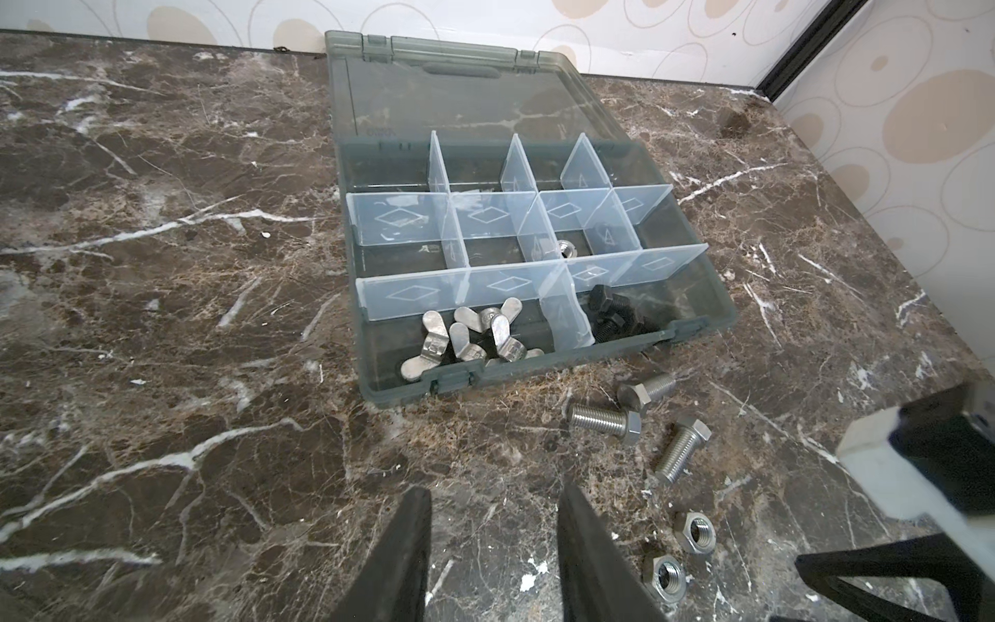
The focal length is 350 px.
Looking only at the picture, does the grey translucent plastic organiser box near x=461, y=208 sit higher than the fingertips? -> Yes.
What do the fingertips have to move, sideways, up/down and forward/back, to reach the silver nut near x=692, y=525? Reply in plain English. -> 14.4 centimeters right, 15.7 centimeters down and 9.7 centimeters forward to reach the silver nut near x=692, y=525.
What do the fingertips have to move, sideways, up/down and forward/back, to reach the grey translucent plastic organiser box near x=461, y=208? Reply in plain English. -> 2.5 centimeters left, 3.0 centimeters up and 21.5 centimeters forward to reach the grey translucent plastic organiser box near x=461, y=208.
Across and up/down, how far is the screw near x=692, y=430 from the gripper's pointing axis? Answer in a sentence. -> In gripper coordinates, pointing the fingers straight at the screw near x=692, y=430 calls for a shift of 15.1 centimeters right and 10.9 centimeters down.
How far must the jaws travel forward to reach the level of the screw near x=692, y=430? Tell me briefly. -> Approx. 13.5 centimeters.
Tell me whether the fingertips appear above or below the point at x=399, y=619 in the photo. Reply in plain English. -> The fingertips appear above the point at x=399, y=619 in the photo.
